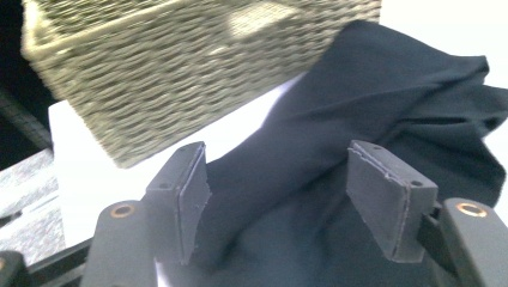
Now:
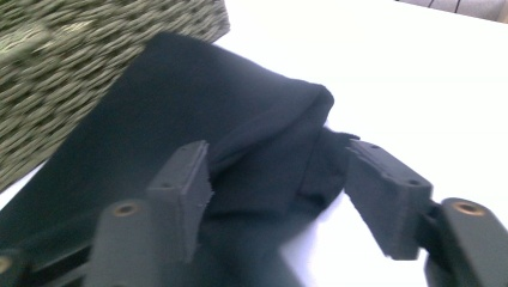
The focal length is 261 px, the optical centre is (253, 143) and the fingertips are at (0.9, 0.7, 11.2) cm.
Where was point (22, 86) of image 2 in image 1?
[275, 40]
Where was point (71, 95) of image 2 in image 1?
[291, 53]
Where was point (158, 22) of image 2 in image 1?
[346, 15]
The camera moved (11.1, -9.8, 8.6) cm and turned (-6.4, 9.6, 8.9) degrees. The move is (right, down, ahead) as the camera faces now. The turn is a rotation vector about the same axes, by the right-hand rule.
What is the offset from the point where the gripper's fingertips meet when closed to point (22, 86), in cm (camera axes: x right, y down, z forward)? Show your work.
In image 1: (275, 40)
Lens distortion: small
With the camera's turn undone = (275, 40) rotated by (6.4, -9.6, -8.9) degrees = (212, 5)
Parallax in x = 212 - 22 = 190 px
Pixels from centre = 212 - 253 = -41 px
Depth = (focal length · move right - pixels from centre · move ahead) / parallax = (261 · 11.1 - (-41) · 8.6) / 190 = (2897.1 - (-352.6)) / 190 = 3249.7 / 190 = 17.1 cm
Right of the camera ≈ -15.3 cm
Down from the camera ≈ -3.7 cm
From the fingertips = (right, down, depth) - fingertips = (-15.3, -3.7, 17.1) - (0.9, 0.7, 11.2) = (-16.2, -4.4, 5.9) cm
Between the fingers? no
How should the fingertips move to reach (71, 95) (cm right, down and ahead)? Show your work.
In image 1: (291, 53)
Lens distortion: small
With the camera's turn undone = (291, 53) rotated by (6.4, -9.6, -8.9) degrees = (231, 18)
Parallax in x = 231 - 71 = 160 px
Pixels from centre = 231 - 253 = -22 px
Depth = (focal length · move right - pixels from centre · move ahead) / parallax = (261 · 11.1 - (-22) · 8.6) / 160 = (2897.1 - (-189.2)) / 160 = 3086.3 / 160 = 19.3 cm
Right of the camera ≈ -13.6 cm
Down from the camera ≈ -3.6 cm
From the fingertips = (right, down, depth) - fingertips = (-13.6, -3.6, 19.3) - (0.9, 0.7, 11.2) = (-14.5, -4.3, 8.1) cm
Between the fingers? no
